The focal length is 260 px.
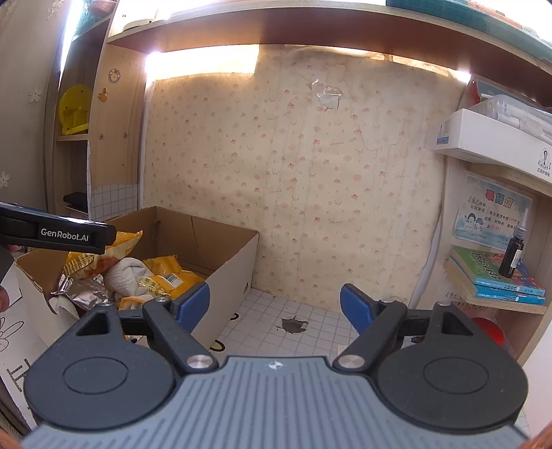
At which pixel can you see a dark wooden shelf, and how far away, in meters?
(310,24), 0.253 meters

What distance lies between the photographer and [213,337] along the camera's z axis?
1.057 feet

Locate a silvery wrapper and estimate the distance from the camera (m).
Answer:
(82, 292), 0.274 m

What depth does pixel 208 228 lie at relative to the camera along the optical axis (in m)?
0.451

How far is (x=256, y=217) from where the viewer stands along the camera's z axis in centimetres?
43.9

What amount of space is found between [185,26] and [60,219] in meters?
0.327

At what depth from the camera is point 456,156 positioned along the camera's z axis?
25.8 centimetres

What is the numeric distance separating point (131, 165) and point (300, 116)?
0.369m

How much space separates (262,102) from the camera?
38.3cm

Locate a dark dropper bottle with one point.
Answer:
(512,254)

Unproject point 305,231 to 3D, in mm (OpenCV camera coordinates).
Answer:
(44, 10, 416)

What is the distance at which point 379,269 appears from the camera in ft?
1.287

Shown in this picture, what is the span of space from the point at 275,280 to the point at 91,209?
0.384 m

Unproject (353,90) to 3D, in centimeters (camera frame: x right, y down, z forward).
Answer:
(11.1, -19.8, 33.1)

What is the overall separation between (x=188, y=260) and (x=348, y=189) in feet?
1.069

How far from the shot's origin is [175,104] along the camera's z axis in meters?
0.435

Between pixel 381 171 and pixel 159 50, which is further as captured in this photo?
pixel 159 50

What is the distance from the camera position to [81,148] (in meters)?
0.505

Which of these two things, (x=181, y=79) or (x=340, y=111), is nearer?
(x=340, y=111)

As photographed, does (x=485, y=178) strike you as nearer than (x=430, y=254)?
Yes
